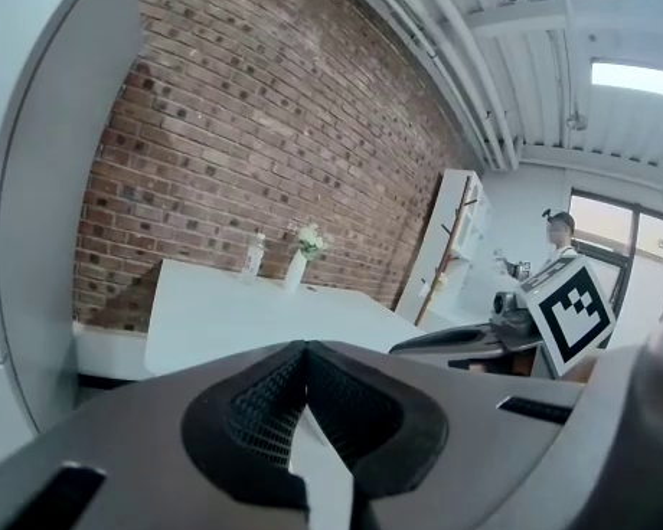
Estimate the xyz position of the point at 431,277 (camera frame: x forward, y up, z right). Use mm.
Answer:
(1499, -95, 702)

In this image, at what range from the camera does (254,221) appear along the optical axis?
3.002 ft

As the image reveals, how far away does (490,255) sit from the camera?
2.411m

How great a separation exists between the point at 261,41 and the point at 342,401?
1.157 meters

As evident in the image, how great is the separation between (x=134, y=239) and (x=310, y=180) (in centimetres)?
82.5

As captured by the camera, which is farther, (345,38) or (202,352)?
(345,38)

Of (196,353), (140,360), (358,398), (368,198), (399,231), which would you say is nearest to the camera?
(358,398)

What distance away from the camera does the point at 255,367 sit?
8.3cm

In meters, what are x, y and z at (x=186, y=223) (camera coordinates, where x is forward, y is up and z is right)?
(0.735, 0.153, -0.570)

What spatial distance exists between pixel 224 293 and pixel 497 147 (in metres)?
2.861

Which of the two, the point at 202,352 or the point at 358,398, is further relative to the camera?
the point at 202,352

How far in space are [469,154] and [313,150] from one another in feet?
7.025

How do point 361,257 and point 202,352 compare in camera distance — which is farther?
point 361,257

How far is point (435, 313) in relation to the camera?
1.633 meters

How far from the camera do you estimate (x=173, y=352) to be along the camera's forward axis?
369mm

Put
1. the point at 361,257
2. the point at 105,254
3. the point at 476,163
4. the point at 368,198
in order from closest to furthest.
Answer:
the point at 105,254
the point at 368,198
the point at 361,257
the point at 476,163

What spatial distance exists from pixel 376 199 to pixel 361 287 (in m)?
0.622

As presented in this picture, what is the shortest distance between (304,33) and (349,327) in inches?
53.66

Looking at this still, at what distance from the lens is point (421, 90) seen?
4.276ft

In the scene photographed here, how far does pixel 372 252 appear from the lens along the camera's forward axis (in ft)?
4.993

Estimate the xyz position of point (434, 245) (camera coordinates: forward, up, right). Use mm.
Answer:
(1800, 151, 880)

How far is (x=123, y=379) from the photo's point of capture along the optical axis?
715 mm

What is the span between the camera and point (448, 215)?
1.710 m
